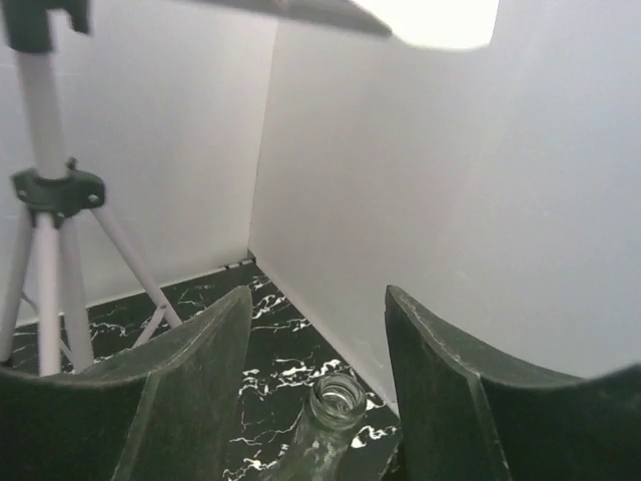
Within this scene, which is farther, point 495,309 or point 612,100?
point 495,309

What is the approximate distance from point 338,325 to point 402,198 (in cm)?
24.2

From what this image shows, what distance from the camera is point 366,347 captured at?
1.928 ft

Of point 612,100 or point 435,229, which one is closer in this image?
point 612,100

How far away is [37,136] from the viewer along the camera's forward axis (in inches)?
10.38

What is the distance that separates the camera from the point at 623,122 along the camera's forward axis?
0.309 meters

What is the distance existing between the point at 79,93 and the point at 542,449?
23.02 inches

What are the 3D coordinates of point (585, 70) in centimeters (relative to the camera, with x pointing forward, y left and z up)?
(32.2, -21.9, 14.4)

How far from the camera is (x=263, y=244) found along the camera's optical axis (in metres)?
0.753

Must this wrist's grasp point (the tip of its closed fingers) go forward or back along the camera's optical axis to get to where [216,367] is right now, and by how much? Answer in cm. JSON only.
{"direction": "back", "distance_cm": 4.6}

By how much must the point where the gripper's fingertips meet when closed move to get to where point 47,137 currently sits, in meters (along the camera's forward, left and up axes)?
(0.117, 0.186, 0.093)

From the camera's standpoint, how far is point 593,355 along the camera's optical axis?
35.8 centimetres

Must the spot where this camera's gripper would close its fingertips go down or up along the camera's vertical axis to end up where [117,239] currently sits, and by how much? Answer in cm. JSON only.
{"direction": "up", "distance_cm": 2.4}

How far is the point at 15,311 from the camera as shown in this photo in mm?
401

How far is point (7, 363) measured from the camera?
47.5 cm

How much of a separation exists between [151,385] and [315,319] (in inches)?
23.83

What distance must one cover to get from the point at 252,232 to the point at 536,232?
0.526m

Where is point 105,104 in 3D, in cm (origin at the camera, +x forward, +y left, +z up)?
(50.7, 28.1, 18.2)

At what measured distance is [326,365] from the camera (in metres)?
0.593

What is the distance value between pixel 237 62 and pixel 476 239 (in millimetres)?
431

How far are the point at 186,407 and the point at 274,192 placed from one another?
627mm

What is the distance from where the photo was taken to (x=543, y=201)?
0.365 meters

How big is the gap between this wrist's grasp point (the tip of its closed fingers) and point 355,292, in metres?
0.441

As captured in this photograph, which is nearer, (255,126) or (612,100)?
(612,100)

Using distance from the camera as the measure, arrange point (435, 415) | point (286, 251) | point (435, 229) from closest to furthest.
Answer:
1. point (435, 415)
2. point (435, 229)
3. point (286, 251)

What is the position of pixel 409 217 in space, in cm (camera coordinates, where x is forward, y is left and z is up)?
(48.7, -10.9, 3.3)

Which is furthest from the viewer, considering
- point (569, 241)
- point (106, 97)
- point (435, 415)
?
point (106, 97)
